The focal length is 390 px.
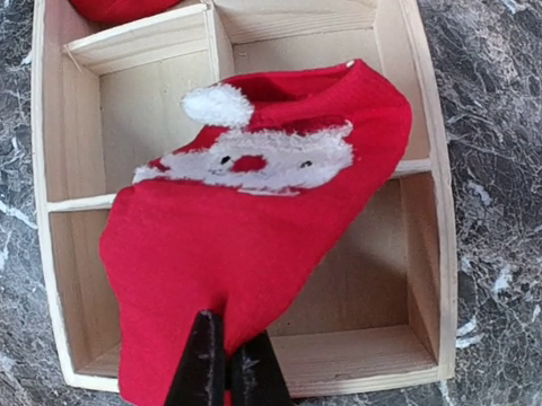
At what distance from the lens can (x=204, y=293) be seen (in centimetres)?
8.1

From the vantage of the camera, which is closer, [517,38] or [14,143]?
[517,38]

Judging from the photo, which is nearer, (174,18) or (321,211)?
(321,211)

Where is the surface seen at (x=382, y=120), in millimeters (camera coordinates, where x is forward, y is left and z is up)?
(88, -27, 19)

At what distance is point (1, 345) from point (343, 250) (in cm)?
22.6

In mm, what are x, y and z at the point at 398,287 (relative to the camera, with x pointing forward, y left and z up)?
(177, -61, -40)

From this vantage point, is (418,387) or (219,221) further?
(418,387)

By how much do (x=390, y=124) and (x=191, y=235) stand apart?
0.173 ft

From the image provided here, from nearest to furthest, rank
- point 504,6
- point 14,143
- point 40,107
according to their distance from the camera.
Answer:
point 40,107 < point 504,6 < point 14,143

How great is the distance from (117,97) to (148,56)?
2.8 centimetres

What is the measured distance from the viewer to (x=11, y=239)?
199 mm

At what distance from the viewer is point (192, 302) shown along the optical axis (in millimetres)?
82

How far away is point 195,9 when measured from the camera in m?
0.142

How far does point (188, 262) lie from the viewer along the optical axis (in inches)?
3.25

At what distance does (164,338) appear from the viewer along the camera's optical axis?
3.39 inches

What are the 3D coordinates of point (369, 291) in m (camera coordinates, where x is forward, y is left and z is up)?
(0.178, -0.048, -0.042)

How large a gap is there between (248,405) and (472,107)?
177mm

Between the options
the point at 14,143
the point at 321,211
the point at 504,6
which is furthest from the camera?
the point at 14,143

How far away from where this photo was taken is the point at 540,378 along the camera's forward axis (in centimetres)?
17.0

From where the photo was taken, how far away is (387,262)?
0.581 ft

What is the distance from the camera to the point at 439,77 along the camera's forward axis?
0.174m

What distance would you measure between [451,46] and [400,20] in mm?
63

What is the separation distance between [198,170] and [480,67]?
0.163 meters
